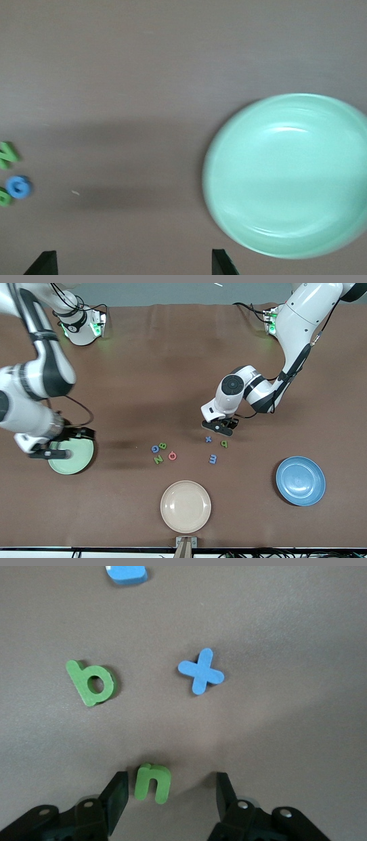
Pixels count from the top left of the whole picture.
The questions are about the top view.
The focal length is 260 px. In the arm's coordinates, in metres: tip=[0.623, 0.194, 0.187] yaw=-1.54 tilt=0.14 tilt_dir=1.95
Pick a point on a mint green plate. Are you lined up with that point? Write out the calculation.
Mint green plate: at (285, 175)
Where the gripper would land: (161, 180)
Error right in the picture: about 0.155 m
Error up in the picture: about 0.010 m
Picture right, in the arm's axes = (cos(yaw), sin(yaw)) = (cos(-1.54), sin(-1.54)) = (0.031, -1.000)
Picture up, in the arm's axes = (-sin(yaw), cos(yaw)) = (1.000, 0.031)
Move = error right * picture right + error up * picture up = 0.155 * (0.031, -1.000) + 0.010 * (1.000, 0.031) = (0.015, -0.155) m
Goal = tip + move = (0.623, 0.194) + (0.015, -0.155) = (0.638, 0.039) m
Length of the move = sqrt(0.015^2 + (-0.155)^2) = 0.156 m
Lined up (within 0.02 m)? 0.156 >= 0.02, so no
